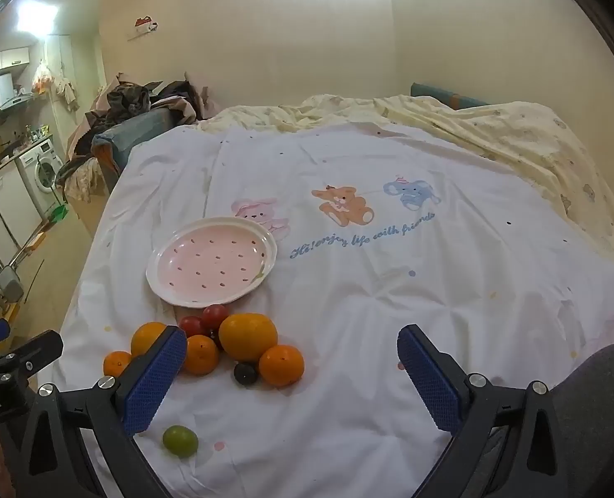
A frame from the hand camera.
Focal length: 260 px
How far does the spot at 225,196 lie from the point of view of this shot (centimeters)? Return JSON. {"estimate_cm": 51.8}
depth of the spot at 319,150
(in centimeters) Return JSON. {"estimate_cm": 68.9}
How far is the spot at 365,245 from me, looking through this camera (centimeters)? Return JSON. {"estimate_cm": 39.4}
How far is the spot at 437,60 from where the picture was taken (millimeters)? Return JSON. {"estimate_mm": 1104}
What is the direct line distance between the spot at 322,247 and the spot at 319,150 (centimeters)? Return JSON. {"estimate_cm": 41.9}
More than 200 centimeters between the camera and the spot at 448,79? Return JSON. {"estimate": false}
